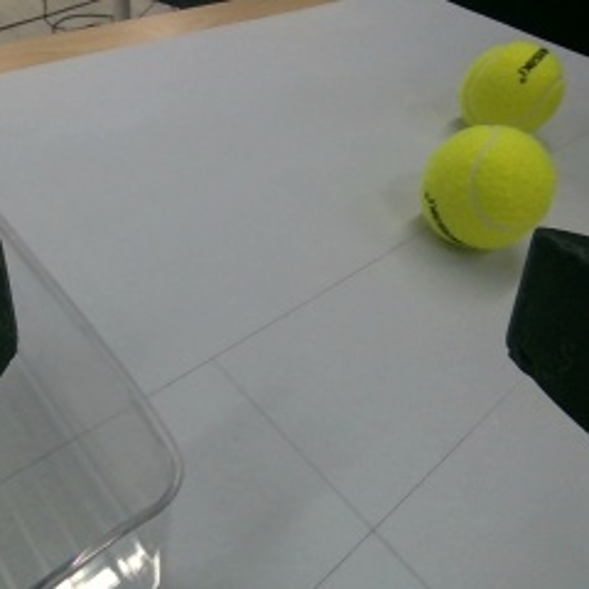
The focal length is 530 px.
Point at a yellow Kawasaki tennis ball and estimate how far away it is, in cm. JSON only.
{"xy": [489, 175], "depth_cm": 25.9}
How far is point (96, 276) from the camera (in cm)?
25.4
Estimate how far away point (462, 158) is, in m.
0.27
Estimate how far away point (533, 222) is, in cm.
26.8
